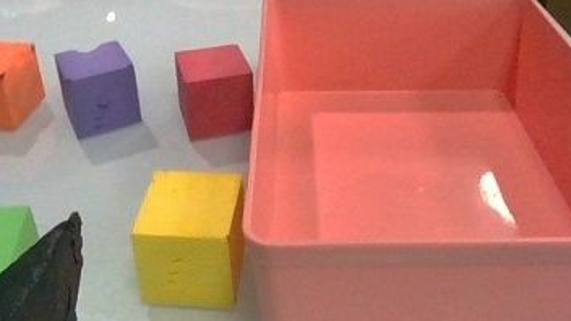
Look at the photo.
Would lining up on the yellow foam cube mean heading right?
no

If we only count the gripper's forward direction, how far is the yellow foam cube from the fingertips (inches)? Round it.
about 8 in

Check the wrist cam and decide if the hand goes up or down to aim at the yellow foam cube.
down

